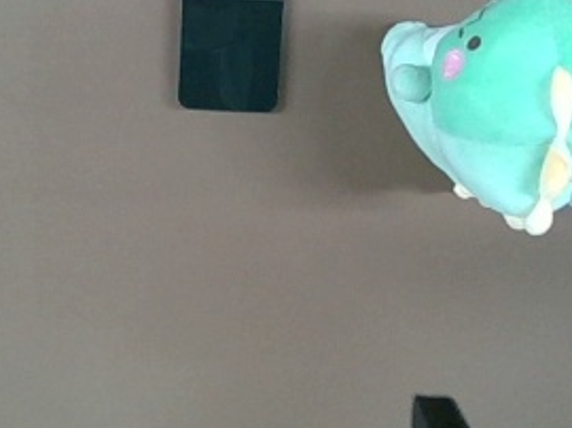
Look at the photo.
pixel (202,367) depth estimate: 662 mm
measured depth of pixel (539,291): 656 mm
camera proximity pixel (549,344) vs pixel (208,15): pixel (208,15)
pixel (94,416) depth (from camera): 672 mm
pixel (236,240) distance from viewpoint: 628 mm
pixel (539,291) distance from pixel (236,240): 237 mm
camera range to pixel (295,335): 658 mm
